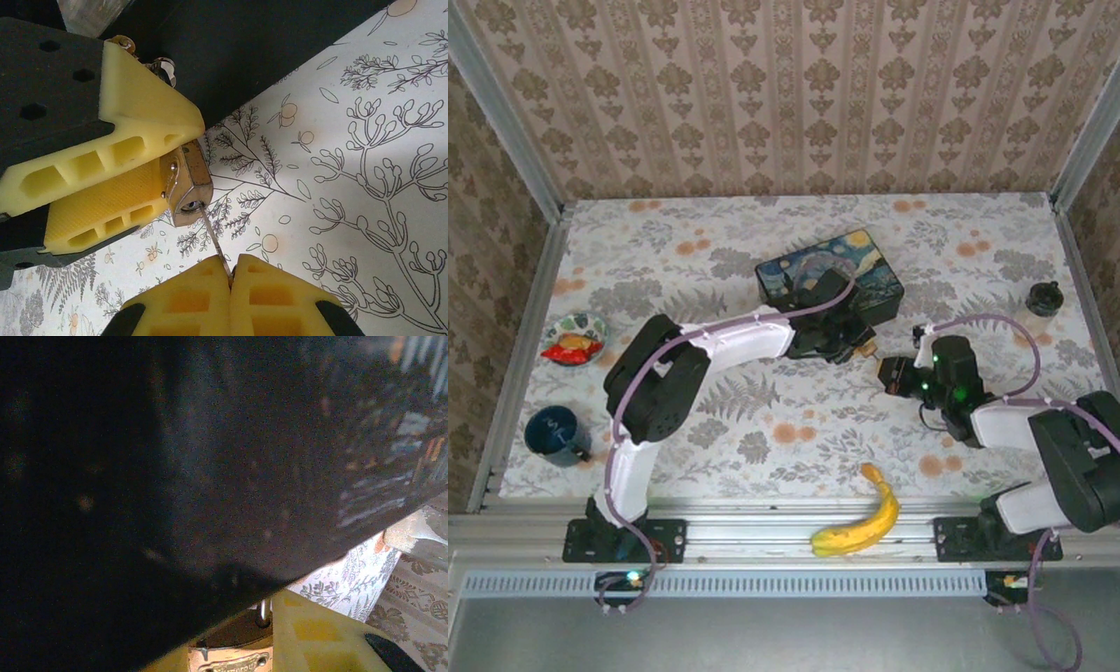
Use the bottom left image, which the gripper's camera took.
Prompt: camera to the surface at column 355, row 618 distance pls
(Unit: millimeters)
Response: 409 mm

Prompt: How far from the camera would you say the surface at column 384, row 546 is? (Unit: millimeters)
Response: 366 mm

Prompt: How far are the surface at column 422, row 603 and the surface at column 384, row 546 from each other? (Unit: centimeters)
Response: 18.8 cm

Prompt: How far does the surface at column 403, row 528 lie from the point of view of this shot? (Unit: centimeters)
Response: 32.1 cm

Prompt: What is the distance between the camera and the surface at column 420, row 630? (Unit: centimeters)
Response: 45.5 cm

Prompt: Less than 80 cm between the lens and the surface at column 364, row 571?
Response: yes

